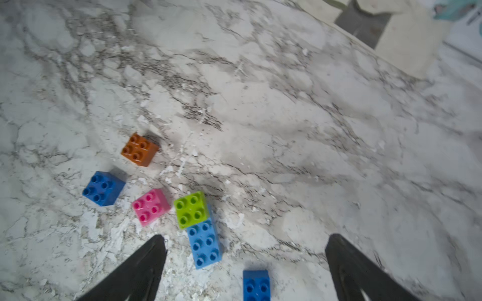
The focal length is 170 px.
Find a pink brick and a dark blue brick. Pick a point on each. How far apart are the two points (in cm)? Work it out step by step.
Pink brick: at (150, 206), depth ~ 20.9 cm
Dark blue brick: at (256, 285), depth ~ 19.4 cm
Gap in the image plane ~ 15.2 cm
Depth gap = 20.9 - 19.4 = 1.5 cm
Total distance = sqrt(gap in the image plane**2 + depth gap**2) = sqrt(15.2**2 + 1.5**2) = 15.3 cm
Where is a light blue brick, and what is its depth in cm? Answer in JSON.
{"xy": [204, 243], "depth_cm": 20.2}
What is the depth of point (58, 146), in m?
0.243
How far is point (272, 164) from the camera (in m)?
0.240
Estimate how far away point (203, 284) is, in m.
0.210
